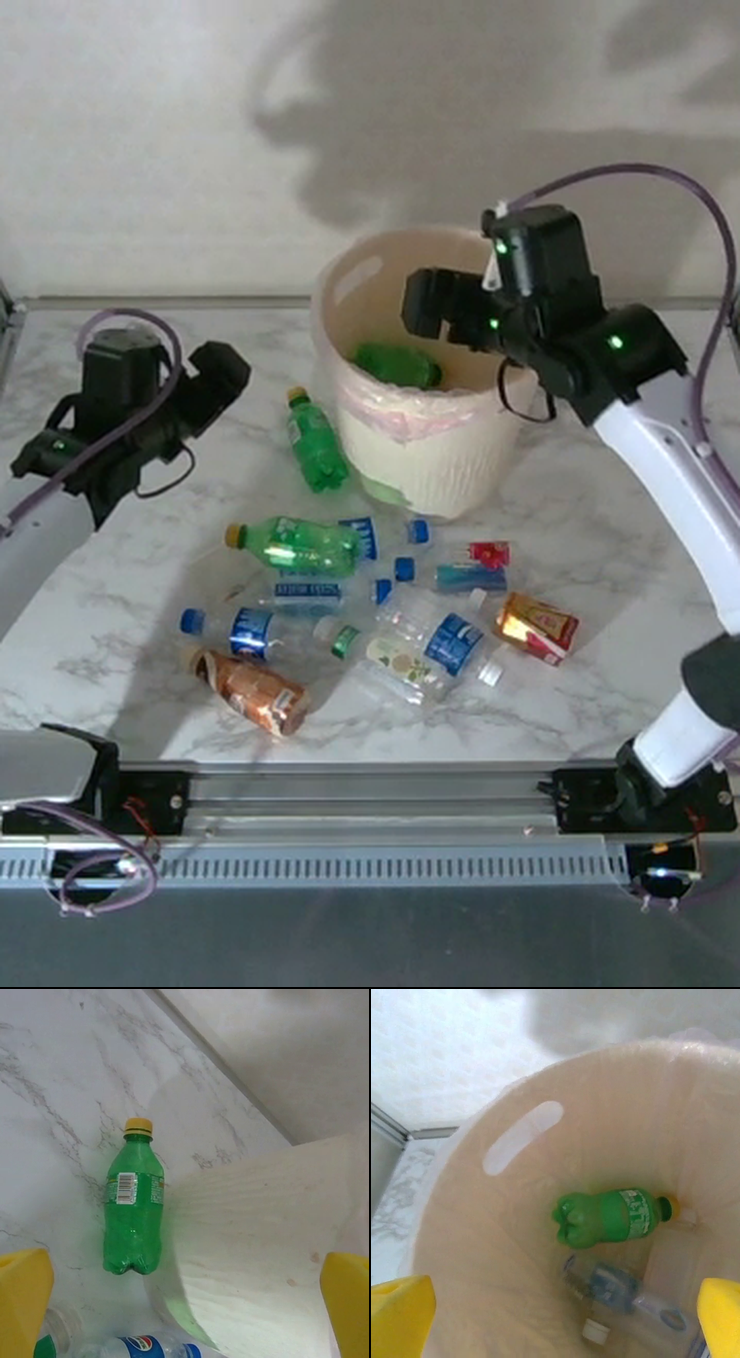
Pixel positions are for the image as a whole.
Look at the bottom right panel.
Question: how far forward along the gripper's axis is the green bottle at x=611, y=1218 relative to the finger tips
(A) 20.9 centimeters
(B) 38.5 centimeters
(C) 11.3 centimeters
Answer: (A) 20.9 centimeters

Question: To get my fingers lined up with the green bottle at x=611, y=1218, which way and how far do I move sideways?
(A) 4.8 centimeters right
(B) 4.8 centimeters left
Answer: (A) 4.8 centimeters right

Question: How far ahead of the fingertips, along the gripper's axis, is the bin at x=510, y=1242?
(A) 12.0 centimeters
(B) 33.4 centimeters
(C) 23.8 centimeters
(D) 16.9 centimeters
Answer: (D) 16.9 centimeters

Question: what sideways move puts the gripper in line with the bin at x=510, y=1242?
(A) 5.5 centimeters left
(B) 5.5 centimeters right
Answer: (A) 5.5 centimeters left

